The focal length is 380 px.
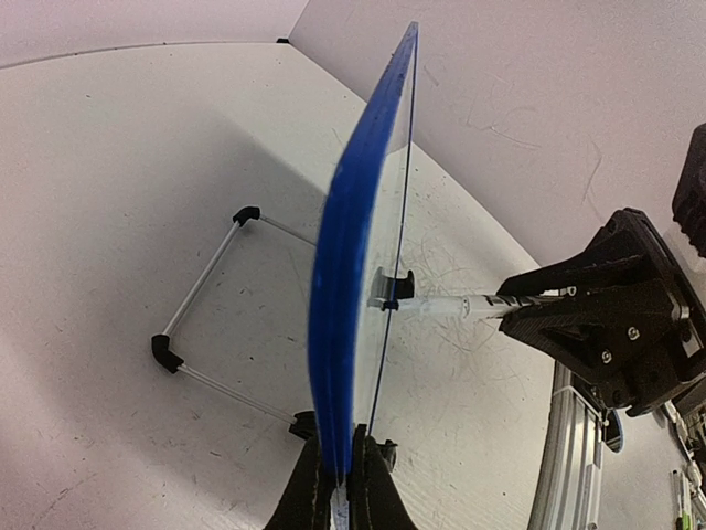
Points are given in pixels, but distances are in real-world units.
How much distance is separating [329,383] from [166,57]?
529mm

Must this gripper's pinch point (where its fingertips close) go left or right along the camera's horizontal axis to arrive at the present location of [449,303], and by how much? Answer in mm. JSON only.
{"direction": "right", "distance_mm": 41}

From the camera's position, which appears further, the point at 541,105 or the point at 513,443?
the point at 541,105

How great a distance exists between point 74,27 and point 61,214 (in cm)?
30.0

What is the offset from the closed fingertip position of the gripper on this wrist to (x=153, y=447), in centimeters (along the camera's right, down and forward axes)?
(-10.6, 5.4, 7.9)

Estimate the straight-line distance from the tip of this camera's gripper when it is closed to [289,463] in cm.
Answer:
14.1

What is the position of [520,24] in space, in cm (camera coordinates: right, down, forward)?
(29.2, -38.6, 49.4)

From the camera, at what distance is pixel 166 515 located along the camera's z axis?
0.497ft

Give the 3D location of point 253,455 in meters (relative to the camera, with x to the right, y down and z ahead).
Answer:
(-0.054, 0.118, 0.200)

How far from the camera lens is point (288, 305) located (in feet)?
0.94

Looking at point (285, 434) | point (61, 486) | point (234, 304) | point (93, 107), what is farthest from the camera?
point (93, 107)

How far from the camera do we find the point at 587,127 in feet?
1.68

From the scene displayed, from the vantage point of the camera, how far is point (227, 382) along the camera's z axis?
0.22 meters

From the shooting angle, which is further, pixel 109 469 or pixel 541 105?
pixel 541 105

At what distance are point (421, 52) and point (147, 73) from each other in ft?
1.51

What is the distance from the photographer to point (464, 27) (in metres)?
0.54

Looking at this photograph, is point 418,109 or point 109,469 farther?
point 418,109

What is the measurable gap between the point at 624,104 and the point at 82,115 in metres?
0.74

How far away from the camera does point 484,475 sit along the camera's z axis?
274 millimetres

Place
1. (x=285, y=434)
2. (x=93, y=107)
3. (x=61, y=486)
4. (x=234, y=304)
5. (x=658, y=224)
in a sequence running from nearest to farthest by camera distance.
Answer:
(x=61, y=486) → (x=285, y=434) → (x=234, y=304) → (x=93, y=107) → (x=658, y=224)

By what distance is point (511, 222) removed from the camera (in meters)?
0.65

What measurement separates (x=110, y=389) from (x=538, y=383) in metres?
0.43

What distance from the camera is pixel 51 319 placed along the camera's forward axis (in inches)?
7.07

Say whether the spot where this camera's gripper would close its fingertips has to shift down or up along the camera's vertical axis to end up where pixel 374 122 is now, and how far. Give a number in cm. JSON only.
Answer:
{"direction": "up", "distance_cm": 7.4}

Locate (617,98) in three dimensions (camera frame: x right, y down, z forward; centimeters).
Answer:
(44.7, -25.9, 46.3)

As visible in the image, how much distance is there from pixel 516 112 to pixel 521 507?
22.76 inches

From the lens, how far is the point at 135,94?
0.35 m
